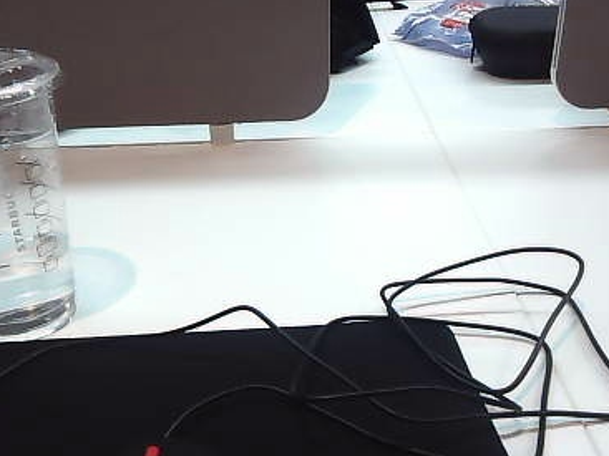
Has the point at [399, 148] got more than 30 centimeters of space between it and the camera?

Yes.

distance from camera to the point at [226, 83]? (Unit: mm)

Roughly 699 millimeters.

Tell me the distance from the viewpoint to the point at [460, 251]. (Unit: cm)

Roughly 51.5 centimeters.

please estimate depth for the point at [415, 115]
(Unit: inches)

Roughly 31.4 inches.

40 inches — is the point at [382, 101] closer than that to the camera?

Yes.

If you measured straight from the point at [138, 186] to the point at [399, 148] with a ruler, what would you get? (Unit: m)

Roughly 0.241 meters.

